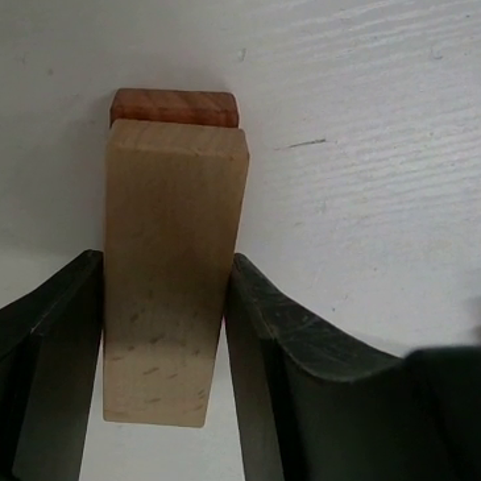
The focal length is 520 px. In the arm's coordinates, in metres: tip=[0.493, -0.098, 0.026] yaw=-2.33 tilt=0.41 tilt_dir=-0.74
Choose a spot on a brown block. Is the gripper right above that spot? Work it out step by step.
Brown block: pixel (168, 106)
Spot straight below the gripper: (161, 261)
Gap right in the picture ~ 0.003 m
Gap up in the picture ~ 0.047 m
Picture right, in the arm's axes = (cos(yaw), sin(yaw)) = (cos(-2.33), sin(-2.33)) = (-0.688, -0.725)
Picture up, in the arm's axes = (-sin(yaw), cos(yaw)) = (0.725, -0.688)
Move = gap right * picture right + gap up * picture up = 0.003 * (-0.688, -0.725) + 0.047 * (0.725, -0.688) = (0.032, -0.035) m
New position = tip + move = (0.493, -0.098) + (0.032, -0.035) = (0.525, -0.133) m
Distance to move = sqrt(0.032**2 + (-0.035)**2) = 0.047 m
Lined up (within 0.02 m)? 0.047 >= 0.02, so no
